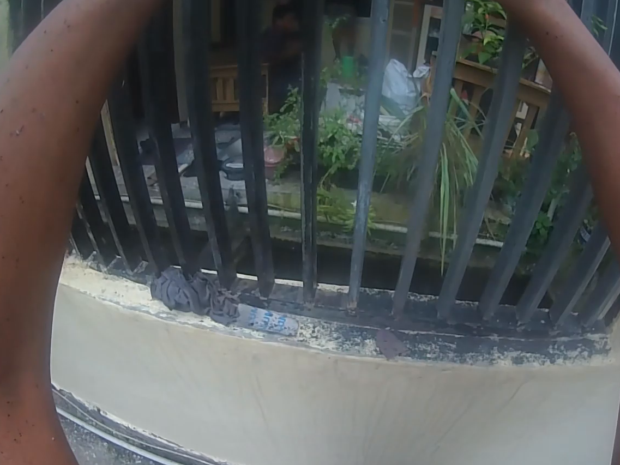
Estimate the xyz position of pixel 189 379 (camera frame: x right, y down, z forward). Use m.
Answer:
(-0.247, 0.285, 0.595)

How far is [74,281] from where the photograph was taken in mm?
532

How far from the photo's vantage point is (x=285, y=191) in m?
1.690

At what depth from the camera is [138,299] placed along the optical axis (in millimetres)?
516

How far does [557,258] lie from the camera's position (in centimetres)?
34.3

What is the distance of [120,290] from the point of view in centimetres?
52.8

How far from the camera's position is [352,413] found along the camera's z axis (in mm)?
532

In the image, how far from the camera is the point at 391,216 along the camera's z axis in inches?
60.66

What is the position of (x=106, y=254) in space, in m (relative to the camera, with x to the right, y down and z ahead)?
(-0.381, 0.032, 0.543)

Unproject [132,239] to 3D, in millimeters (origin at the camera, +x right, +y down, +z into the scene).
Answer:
(-303, 5, 516)

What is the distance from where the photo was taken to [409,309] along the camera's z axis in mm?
449

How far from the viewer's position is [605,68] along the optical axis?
0.467 feet
